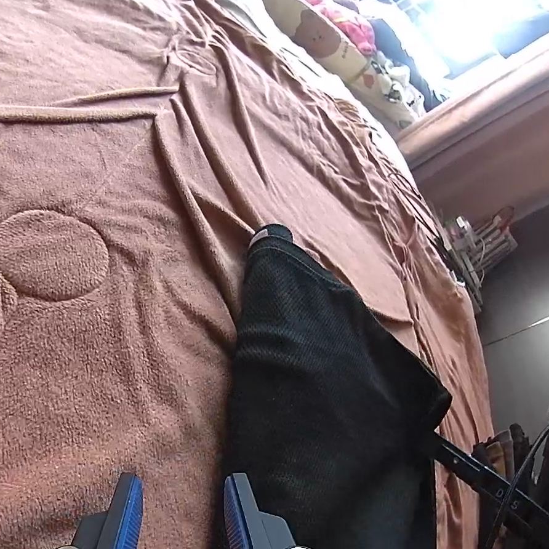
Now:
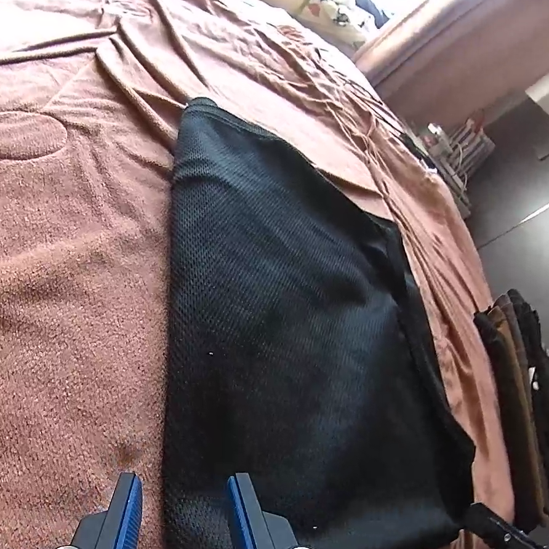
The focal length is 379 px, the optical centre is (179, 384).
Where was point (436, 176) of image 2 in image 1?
[462, 289]
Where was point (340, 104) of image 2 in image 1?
[387, 206]
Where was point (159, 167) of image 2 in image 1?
[210, 325]
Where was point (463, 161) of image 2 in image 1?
[484, 257]
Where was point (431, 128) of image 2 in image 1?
[459, 221]
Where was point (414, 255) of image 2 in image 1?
hidden
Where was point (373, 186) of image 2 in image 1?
[407, 312]
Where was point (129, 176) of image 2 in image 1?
[174, 338]
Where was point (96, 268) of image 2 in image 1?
hidden
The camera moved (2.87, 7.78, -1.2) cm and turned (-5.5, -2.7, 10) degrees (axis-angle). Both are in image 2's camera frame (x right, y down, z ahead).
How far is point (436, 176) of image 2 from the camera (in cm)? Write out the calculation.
In image 1: (462, 289)
Lens distortion: too large to triangulate
Depth by eye ~ 54.1 cm
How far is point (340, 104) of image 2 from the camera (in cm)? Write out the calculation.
In image 1: (387, 206)
Lens distortion: too large to triangulate
Depth by eye ~ 44.9 cm
